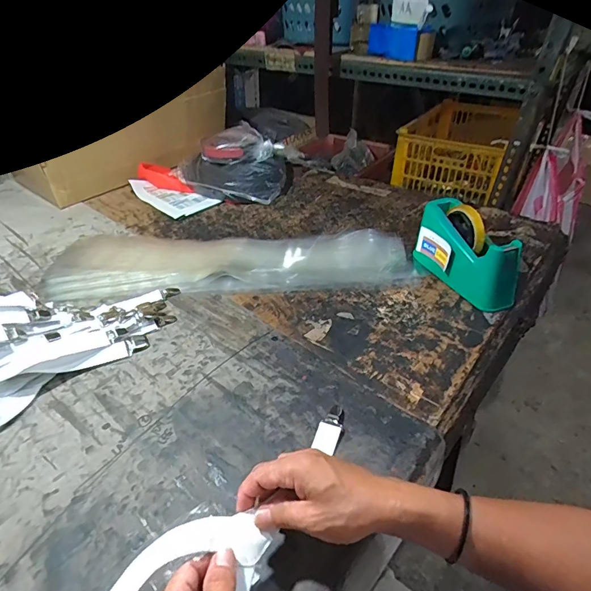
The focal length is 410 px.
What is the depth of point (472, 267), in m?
0.64
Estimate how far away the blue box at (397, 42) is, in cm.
86.3
